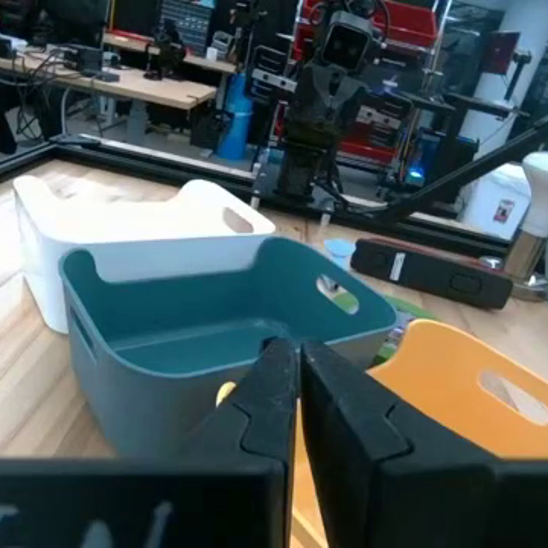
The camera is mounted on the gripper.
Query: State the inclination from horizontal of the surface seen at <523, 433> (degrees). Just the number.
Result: 84
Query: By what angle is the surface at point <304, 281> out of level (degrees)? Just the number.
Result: 79
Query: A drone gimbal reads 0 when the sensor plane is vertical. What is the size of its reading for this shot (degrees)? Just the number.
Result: 25
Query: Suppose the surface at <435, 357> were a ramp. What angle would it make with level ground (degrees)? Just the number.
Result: 77
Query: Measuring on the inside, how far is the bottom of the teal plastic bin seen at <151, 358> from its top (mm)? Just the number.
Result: 80
